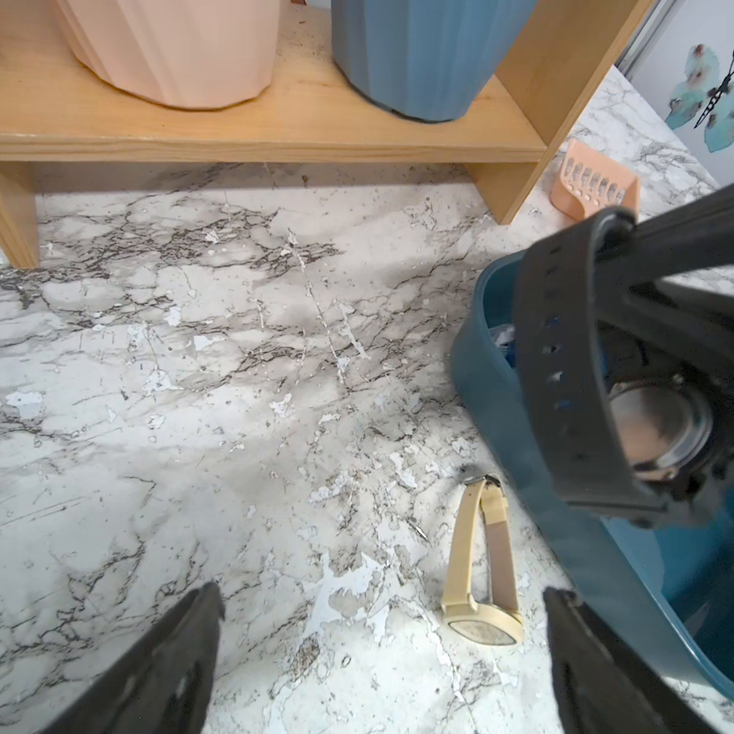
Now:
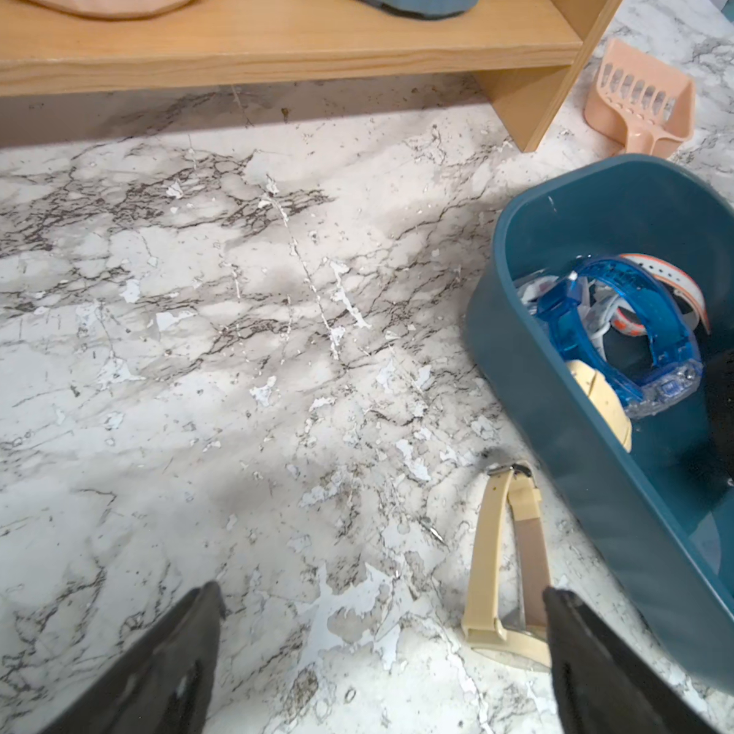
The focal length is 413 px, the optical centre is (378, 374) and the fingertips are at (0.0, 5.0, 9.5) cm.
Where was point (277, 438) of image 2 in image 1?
[291, 445]
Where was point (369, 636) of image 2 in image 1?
[363, 613]
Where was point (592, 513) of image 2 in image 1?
[547, 518]
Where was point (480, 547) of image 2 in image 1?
[457, 543]
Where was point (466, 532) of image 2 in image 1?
[446, 532]
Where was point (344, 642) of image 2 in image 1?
[342, 617]
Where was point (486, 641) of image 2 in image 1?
[461, 613]
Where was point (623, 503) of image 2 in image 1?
[572, 510]
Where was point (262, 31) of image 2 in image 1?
[300, 125]
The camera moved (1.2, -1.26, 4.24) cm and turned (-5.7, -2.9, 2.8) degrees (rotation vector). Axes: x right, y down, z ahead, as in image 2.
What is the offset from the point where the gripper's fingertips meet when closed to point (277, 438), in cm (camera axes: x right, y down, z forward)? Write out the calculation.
Match in image 1: (291, 445)
Lens distortion: small
Corrected for the turn = (291, 445) rotated by (5.7, 2.9, -2.8) degrees = (316, 406)
Disparity in x = 316 − 277 = 39 px
Pixels from centre = 316 − 378 = -62 px
Depth = (focal length × move right − pixels from centre × move ahead) ÷ disparity = (413 × 1.2 − (-62) × 4.24) ÷ 39 = (495.6 − (-262.88)) ÷ 39 = 758.48 ÷ 39 = 19.4 cm
Right of the camera = (x − centre x) × depth ÷ focal length = (277 − 378) × 19.4 ÷ 413 = -4.7 cm
Down from the camera = (y − centre y) × depth ÷ focal length = (438 − 374) × 19.4 ÷ 413 = 3.0 cm
Offset = (right, down, depth) − fingertips = (-4.7, 3.0, 19.4) − (0.0, 5.0, 9.5) = (-4.7, -2.0, 9.9) cm
Would closing now pinch that exact spot? no
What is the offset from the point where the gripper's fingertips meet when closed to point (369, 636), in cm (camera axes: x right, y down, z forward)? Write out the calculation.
Match in image 1: (363, 613)
Lens distortion: small
Corrected for the turn = (363, 613) rotated by (5.7, 2.9, -2.8) degrees = (394, 561)
Disparity in y = 561 − 636 = -75 px
Pixels from centre = 561 − 374 = 187 px
Depth = (focal length × move down − pixels from centre × move ahead) ÷ disparity = (413 × (-1.26) − 187 × 4.24) ÷ (-75) = (-520.38 − 792.88) ÷ (-75) = -1313.26 ÷ (-75) = 17.5 cm
Right of the camera ≈ -0.4 cm
Down from the camera ≈ 10.4 cm
Offset = (right, down, depth) − fingertips = (-0.4, 10.4, 17.5) − (0.0, 5.0, 9.5) = (-0.4, 5.4, 8.0) cm
Would closing now pinch that exact spot? no
